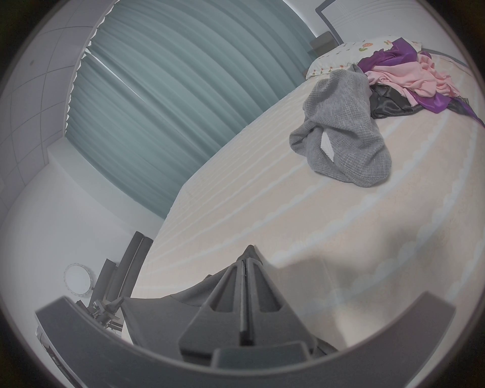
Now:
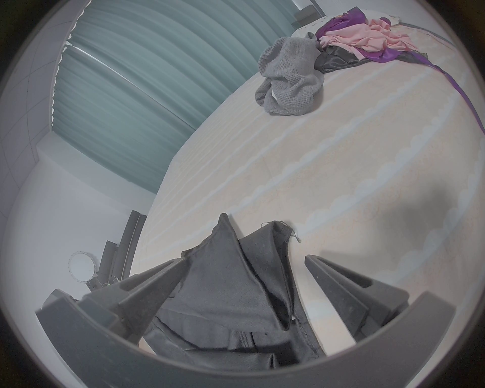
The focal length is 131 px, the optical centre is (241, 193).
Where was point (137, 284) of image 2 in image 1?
on the gripper
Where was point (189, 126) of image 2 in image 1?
[201, 153]
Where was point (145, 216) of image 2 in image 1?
[150, 239]
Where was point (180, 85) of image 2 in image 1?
[195, 111]
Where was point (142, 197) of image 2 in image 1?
[148, 218]
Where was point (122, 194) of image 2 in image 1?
[127, 214]
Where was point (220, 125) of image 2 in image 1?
[239, 164]
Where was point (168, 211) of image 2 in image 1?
[175, 261]
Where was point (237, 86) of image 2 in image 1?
[253, 116]
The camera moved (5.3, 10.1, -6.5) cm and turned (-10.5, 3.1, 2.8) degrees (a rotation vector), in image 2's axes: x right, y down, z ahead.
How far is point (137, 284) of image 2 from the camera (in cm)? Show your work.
Match in image 1: it moves with the camera, so can't triangulate
Depth by eye ≈ 4.7 cm
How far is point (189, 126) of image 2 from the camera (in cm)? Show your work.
Match in image 1: (201, 153)
Lens distortion: too large to triangulate
Depth by eye ≈ 138.4 cm
